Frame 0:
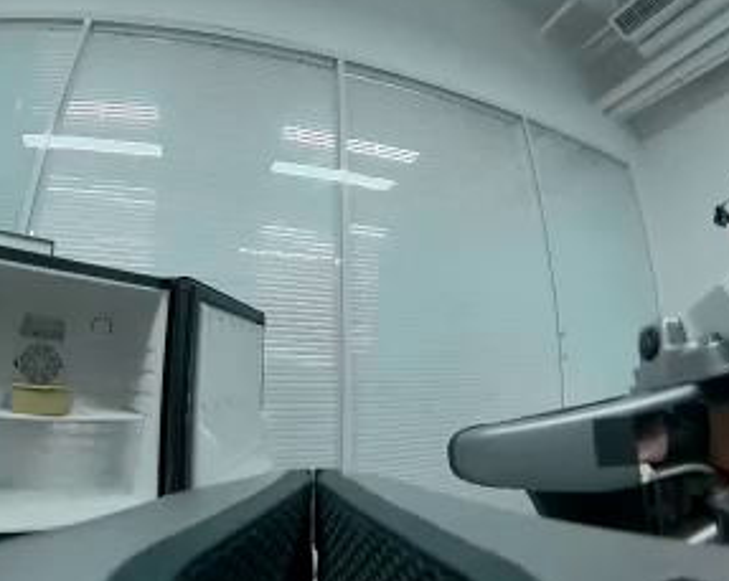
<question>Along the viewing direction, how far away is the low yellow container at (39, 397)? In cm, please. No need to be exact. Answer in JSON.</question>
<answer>{"value_cm": 47}</answer>
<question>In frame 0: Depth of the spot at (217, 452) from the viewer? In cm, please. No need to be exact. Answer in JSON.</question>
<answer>{"value_cm": 66}</answer>
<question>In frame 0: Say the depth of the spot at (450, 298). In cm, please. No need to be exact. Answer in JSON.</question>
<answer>{"value_cm": 156}</answer>
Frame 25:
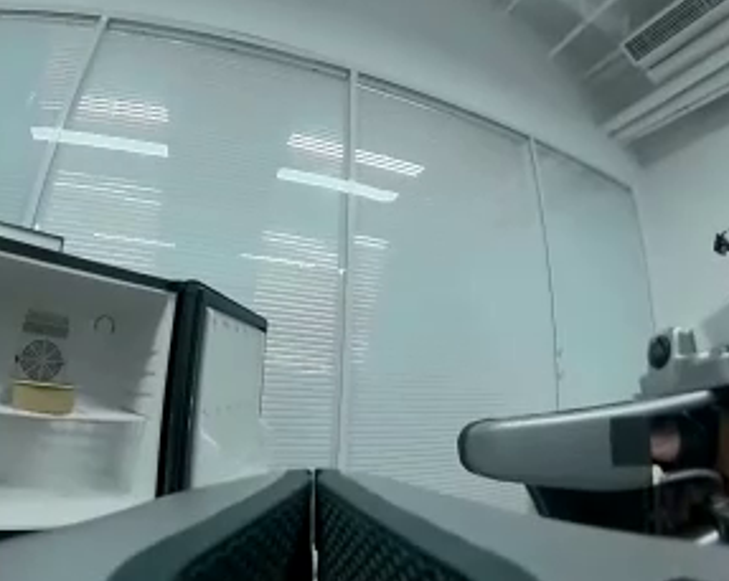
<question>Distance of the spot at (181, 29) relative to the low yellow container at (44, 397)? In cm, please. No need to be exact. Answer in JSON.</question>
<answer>{"value_cm": 149}</answer>
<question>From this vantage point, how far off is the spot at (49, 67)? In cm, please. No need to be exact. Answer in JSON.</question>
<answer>{"value_cm": 102}</answer>
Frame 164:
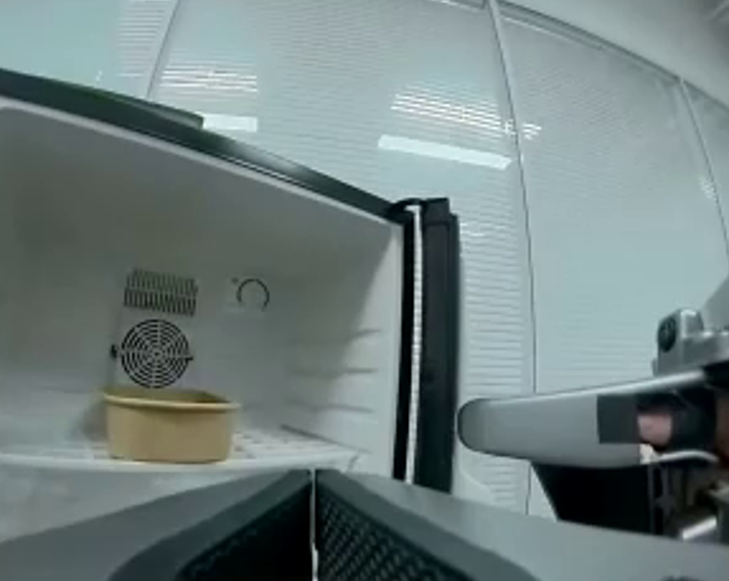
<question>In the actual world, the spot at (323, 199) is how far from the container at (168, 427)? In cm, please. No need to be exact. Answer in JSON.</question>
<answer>{"value_cm": 23}</answer>
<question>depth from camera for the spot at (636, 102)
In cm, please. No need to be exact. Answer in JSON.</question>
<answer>{"value_cm": 135}</answer>
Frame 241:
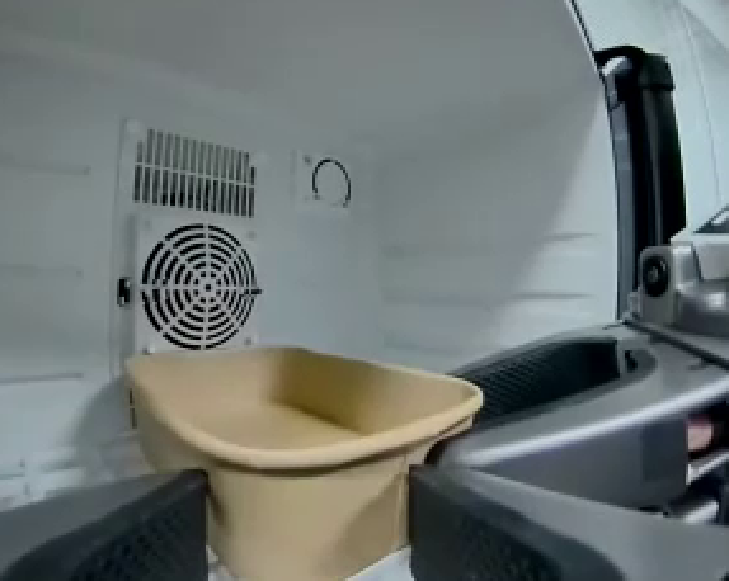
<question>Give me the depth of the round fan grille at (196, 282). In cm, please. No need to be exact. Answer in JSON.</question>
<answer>{"value_cm": 22}</answer>
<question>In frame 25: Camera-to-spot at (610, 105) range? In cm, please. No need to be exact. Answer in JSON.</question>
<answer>{"value_cm": 273}</answer>
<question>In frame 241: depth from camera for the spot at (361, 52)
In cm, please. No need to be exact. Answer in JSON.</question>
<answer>{"value_cm": 20}</answer>
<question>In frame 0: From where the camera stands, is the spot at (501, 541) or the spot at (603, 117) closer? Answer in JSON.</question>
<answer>{"value": "spot at (501, 541)"}</answer>
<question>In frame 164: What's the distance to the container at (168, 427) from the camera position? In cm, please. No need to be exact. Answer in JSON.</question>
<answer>{"value_cm": 26}</answer>
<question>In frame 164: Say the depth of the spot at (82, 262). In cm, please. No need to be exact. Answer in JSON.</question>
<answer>{"value_cm": 36}</answer>
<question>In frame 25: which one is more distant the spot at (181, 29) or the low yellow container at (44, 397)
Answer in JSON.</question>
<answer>{"value": "spot at (181, 29)"}</answer>
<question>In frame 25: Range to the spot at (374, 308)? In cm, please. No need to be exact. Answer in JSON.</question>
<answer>{"value_cm": 141}</answer>
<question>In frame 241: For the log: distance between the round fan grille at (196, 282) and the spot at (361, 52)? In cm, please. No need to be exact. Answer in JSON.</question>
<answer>{"value_cm": 17}</answer>
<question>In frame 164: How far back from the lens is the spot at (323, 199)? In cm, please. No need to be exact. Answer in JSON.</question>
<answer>{"value_cm": 34}</answer>
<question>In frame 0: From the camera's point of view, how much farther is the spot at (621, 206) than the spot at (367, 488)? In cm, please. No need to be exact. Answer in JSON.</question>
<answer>{"value_cm": 227}</answer>
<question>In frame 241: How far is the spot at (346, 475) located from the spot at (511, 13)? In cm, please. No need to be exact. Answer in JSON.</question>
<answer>{"value_cm": 22}</answer>
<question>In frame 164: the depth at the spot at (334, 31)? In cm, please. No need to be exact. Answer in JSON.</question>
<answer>{"value_cm": 105}</answer>
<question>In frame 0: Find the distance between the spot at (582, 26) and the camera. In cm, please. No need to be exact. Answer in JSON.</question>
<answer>{"value_cm": 233}</answer>
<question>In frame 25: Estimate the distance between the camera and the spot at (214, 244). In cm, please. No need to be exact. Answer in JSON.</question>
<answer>{"value_cm": 119}</answer>
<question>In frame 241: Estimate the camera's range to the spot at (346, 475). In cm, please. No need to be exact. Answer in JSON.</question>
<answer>{"value_cm": 9}</answer>
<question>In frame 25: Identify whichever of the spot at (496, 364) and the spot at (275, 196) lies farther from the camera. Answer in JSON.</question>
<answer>{"value": "spot at (496, 364)"}</answer>
